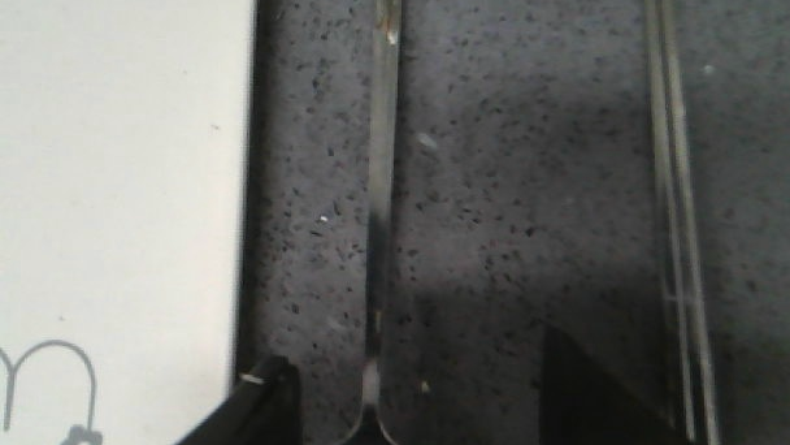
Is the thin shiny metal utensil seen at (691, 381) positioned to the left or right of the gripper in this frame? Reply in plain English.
With respect to the fingers, the thin shiny metal utensil seen at (691, 381) is located on the right.
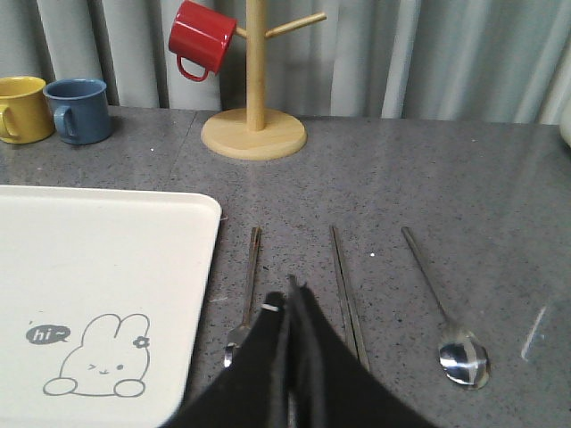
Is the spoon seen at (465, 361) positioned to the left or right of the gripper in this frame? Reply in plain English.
With respect to the fingers, the spoon seen at (465, 361) is located on the right.
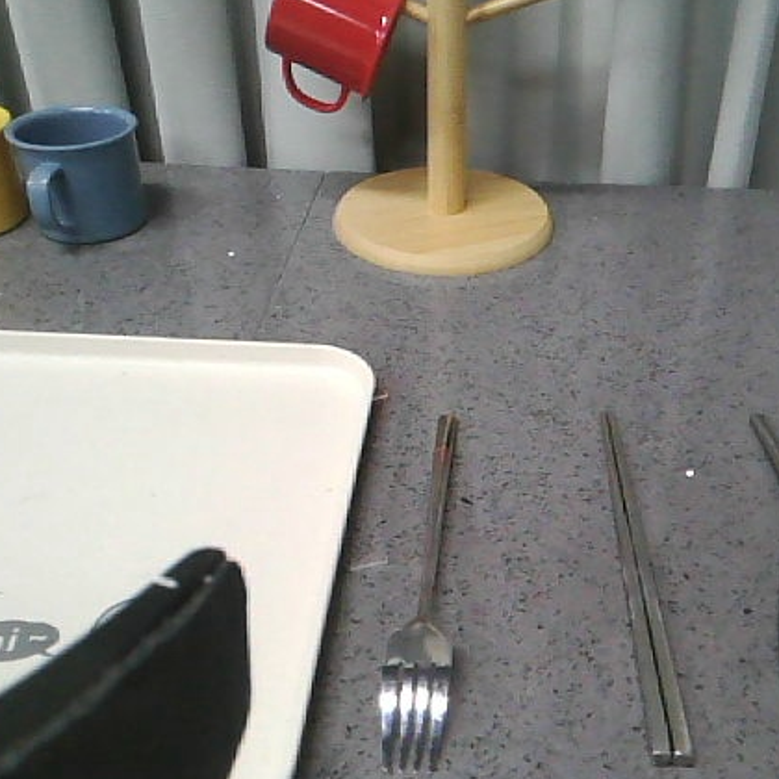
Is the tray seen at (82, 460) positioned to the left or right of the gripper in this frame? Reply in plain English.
With respect to the fingers, the tray seen at (82, 460) is located on the left.
